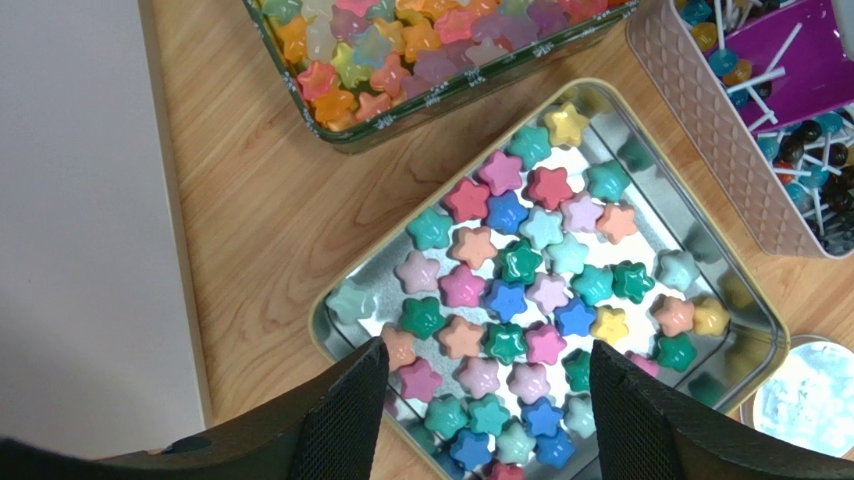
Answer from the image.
the square silver tin at pixel (752,321) z distance from camera	28.5 centimetres
lateral move to align with the square silver tin at pixel (752,321)	14.8 centimetres to the right
